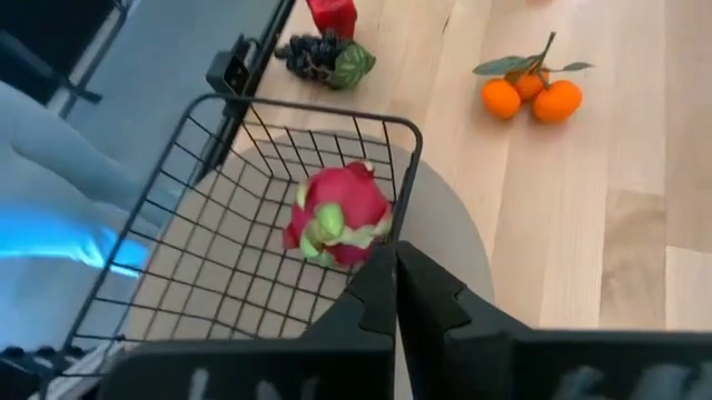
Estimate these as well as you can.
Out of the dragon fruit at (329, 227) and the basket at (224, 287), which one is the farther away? basket
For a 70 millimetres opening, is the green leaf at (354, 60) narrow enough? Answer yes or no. Yes
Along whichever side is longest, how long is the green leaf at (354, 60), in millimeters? 55
